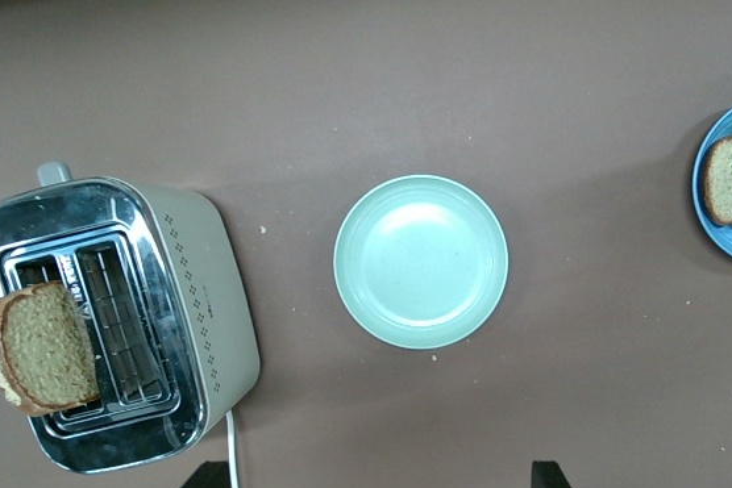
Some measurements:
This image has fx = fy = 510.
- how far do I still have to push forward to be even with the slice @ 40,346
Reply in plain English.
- To be level with the slice @ 40,346, the gripper must still advance 24.2cm.
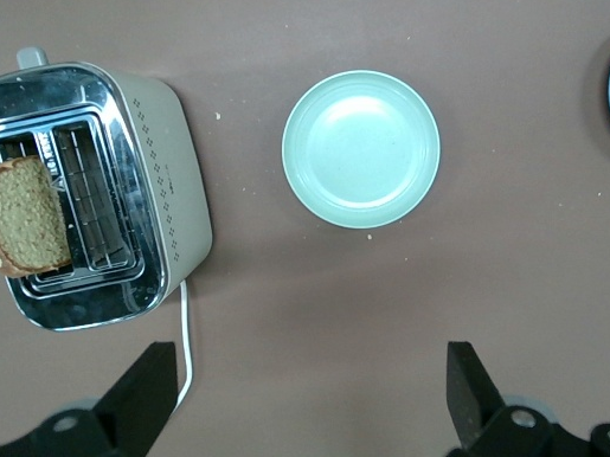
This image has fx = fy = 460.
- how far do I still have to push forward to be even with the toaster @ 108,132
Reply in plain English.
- To be level with the toaster @ 108,132, the gripper must still advance 25.7cm.
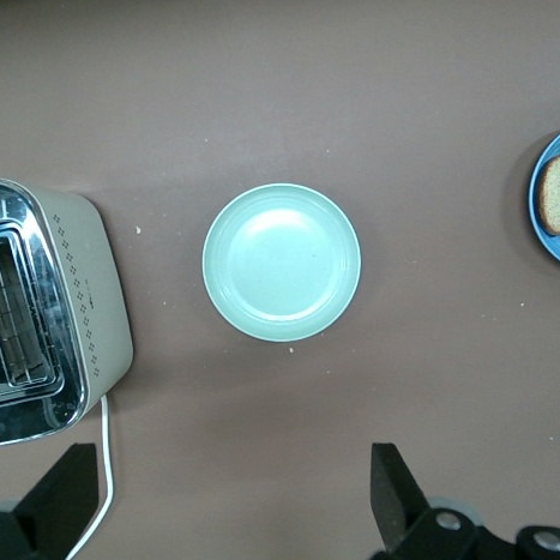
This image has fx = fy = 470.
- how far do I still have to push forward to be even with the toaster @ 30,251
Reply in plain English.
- To be level with the toaster @ 30,251, the gripper must still advance 26.3cm.
